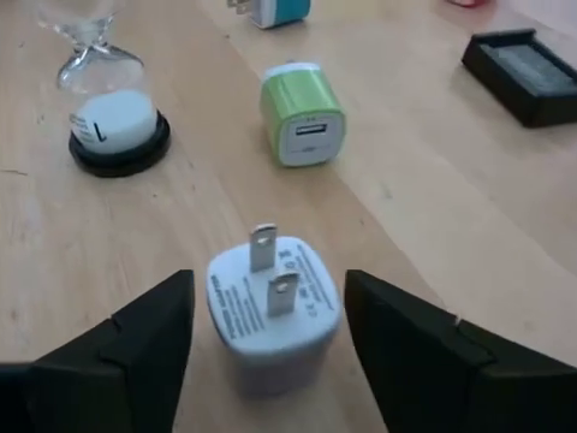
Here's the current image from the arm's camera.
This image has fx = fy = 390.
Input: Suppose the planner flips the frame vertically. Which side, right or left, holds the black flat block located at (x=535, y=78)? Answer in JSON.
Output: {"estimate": "right"}
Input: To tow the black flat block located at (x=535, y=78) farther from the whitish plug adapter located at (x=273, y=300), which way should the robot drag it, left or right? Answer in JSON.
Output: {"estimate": "right"}
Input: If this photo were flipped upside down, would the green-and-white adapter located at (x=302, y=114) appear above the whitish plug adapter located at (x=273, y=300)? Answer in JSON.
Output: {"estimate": "no"}
